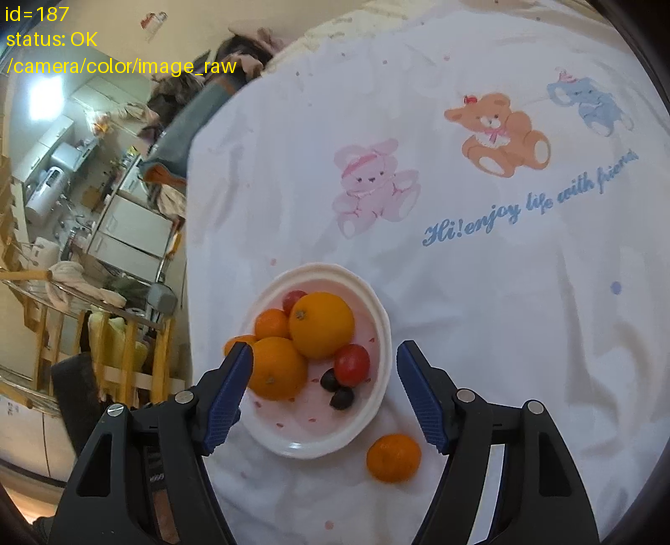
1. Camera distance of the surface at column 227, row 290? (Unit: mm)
355 mm
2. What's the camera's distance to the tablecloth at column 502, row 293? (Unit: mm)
165 mm
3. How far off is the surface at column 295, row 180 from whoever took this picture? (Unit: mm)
367 mm
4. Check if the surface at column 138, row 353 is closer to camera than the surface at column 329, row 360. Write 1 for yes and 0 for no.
0
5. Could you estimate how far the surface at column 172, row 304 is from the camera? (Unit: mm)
1693 mm
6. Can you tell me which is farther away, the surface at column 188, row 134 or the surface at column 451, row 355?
the surface at column 188, row 134
